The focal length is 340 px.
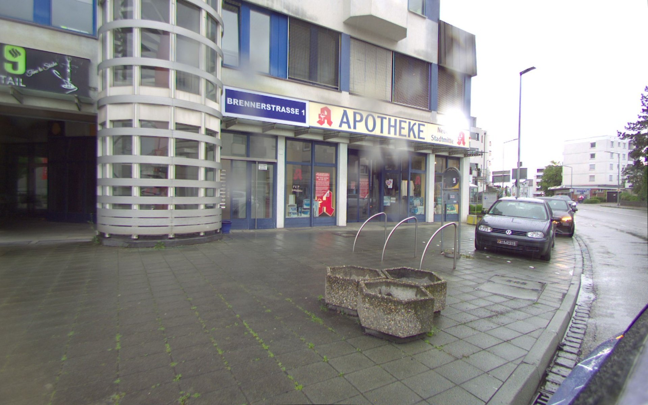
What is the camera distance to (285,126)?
11219 millimetres

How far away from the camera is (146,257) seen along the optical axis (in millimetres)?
6515

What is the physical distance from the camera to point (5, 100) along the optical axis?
7562 mm

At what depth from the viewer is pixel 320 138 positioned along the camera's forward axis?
1193 centimetres

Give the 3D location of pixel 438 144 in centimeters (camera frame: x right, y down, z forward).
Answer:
(541, -239, 1524)

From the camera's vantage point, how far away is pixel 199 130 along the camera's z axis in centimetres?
800

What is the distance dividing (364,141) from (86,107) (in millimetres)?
8877

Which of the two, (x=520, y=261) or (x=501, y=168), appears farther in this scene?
(x=501, y=168)

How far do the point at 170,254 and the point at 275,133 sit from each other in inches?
207

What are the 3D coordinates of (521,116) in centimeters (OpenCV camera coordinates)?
(1130, -441, 1877)

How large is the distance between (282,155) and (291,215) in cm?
205

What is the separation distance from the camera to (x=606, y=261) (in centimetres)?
789

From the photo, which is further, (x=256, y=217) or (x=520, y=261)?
(x=256, y=217)

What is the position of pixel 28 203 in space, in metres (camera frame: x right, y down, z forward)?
(-12.42, 0.20, 14.29)

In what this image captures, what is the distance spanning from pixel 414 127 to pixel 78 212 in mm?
13494

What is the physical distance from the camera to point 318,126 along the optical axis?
38.4 feet

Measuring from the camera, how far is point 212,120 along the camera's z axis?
836 cm

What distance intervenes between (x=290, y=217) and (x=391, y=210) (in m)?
5.82

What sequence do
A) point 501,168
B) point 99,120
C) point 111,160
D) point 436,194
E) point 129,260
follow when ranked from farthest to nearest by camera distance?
point 501,168
point 436,194
point 99,120
point 111,160
point 129,260

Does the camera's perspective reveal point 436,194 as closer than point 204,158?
No

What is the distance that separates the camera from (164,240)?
7.37m

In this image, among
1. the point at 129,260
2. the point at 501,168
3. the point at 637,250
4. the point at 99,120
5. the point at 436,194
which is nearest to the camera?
the point at 129,260

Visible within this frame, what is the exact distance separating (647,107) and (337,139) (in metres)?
55.5
